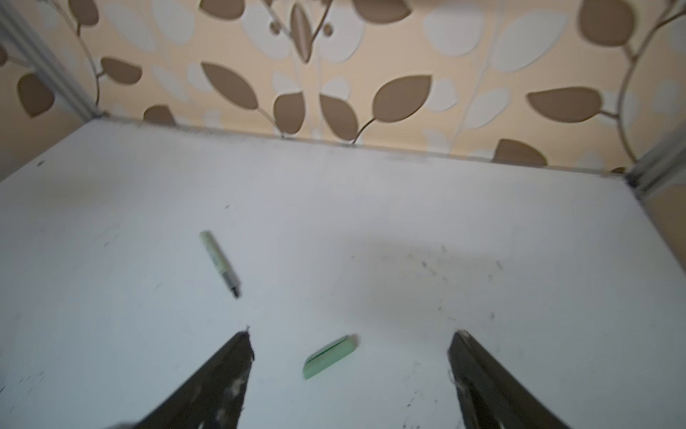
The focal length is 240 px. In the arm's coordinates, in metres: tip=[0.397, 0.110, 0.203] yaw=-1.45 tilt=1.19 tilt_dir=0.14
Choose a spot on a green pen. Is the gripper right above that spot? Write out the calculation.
Green pen: pixel (208, 240)
Spot straight below the gripper: (357, 402)
Offset right in the image: about -0.225 m
Offset up in the image: about 0.182 m
Image right, in the arm's axes = (cos(yaw), sin(yaw)) = (cos(-1.45), sin(-1.45)) = (0.121, -0.993)
Image up, in the arm's axes = (-sin(yaw), cos(yaw)) = (0.993, 0.121)
Move = offset right * image right + offset up * image up = -0.225 * (0.121, -0.993) + 0.182 * (0.993, 0.121) = (0.154, 0.245) m
New position = tip + move = (0.397, 0.110) + (0.154, 0.245) = (0.551, 0.355) m
Distance to move = sqrt(0.154^2 + 0.245^2) = 0.289 m
Lined up (within 0.02 m)? 0.289 >= 0.02, so no
